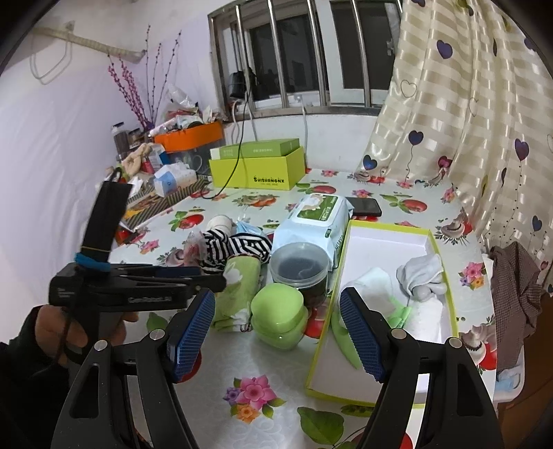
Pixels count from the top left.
Input: What distance is the wipes pack at <316, 221> from the camera at? (in millimeters)
Output: 305 mm
Input: Depth ordering question: the lime-green box at <257, 172> in front of point <238, 137> relative to the camera?
Output: Yes
Input: Of the two, point <120, 260> and point <261, 194>, which one is farther back?
Output: Point <261, 194>
Input: Which of these is closer to the viewer: point <249, 251> or point <286, 107>?
Output: Point <249, 251>
Input: Which of point <303, 125> and point <152, 121> is the camera farther from?
Output: Point <152, 121>
